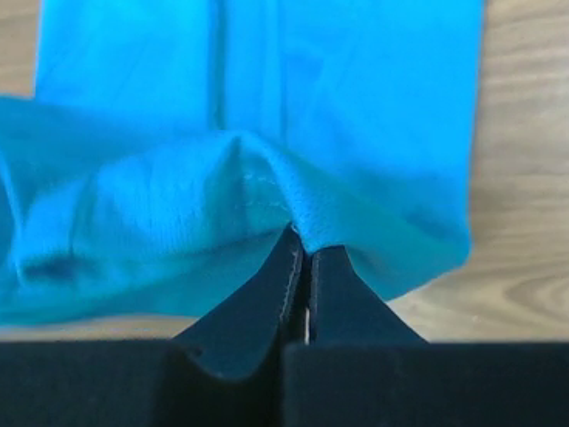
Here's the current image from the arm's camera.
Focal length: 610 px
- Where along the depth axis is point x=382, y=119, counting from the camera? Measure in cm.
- 26.5 centimetres
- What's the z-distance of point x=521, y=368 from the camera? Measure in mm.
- 33 millimetres
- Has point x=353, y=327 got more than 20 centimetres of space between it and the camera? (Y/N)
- N
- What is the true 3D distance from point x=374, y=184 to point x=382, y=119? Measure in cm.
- 2.9 centimetres
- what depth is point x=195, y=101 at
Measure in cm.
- 29.6 centimetres
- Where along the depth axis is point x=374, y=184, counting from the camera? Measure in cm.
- 26.8 centimetres
